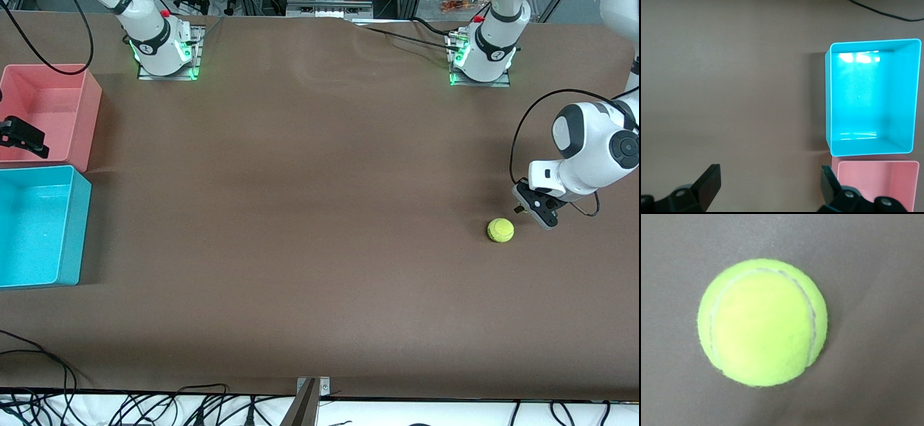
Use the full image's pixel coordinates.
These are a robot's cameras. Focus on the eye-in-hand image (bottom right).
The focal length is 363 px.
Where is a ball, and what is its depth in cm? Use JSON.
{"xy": [763, 321], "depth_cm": 16.9}
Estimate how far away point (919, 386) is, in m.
0.227
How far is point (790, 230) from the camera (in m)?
0.220
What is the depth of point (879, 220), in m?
0.222
